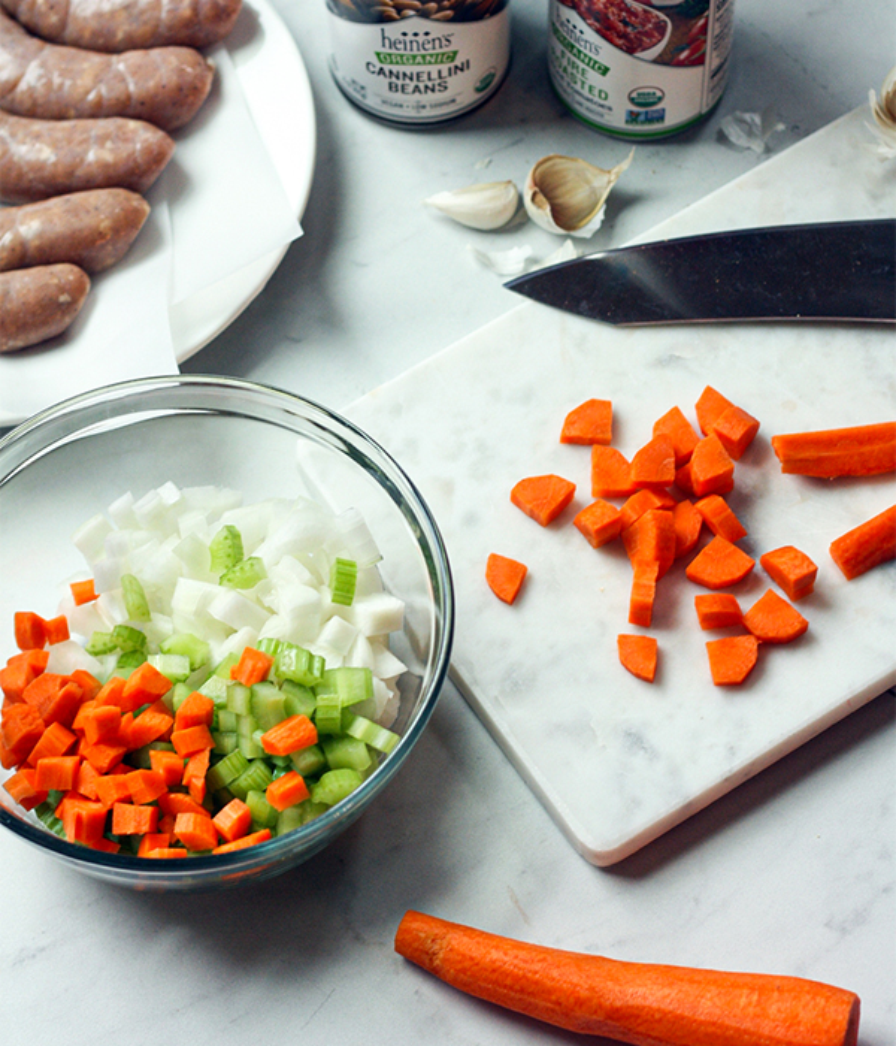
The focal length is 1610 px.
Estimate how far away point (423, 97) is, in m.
0.73
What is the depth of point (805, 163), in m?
0.71
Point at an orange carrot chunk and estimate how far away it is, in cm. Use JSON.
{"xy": [774, 619], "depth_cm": 61.3}
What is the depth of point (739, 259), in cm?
67.6
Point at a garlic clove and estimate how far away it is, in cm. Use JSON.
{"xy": [569, 193], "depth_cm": 71.6}
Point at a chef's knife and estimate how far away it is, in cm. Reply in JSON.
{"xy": [732, 278], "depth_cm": 67.6}
